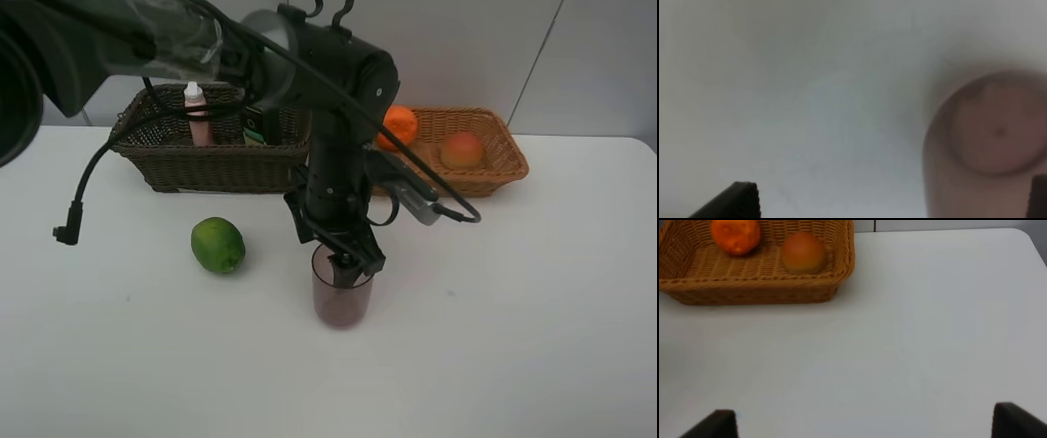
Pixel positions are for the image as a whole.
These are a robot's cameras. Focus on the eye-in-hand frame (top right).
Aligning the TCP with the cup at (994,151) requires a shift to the right.
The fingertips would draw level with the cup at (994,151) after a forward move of 41 mm.
